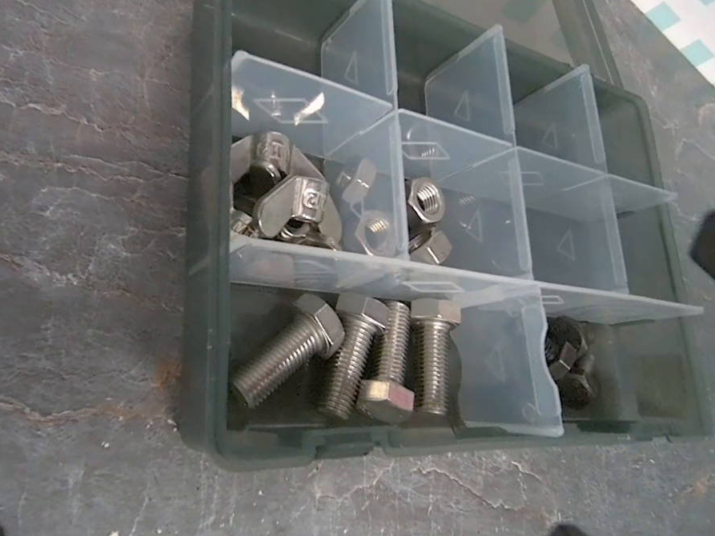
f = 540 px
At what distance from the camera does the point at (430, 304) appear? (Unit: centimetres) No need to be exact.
Close to 27 cm.

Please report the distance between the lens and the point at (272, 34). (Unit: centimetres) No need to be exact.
About 26 cm from the camera.

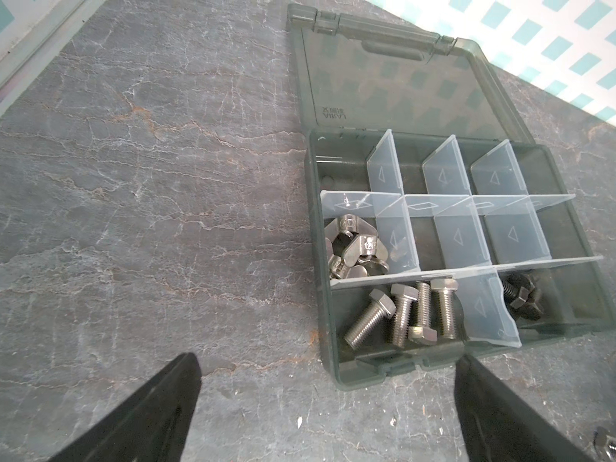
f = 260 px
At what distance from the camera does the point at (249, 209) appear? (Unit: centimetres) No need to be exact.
Close to 25 cm.

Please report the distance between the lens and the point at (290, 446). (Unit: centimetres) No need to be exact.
About 20 cm from the camera.

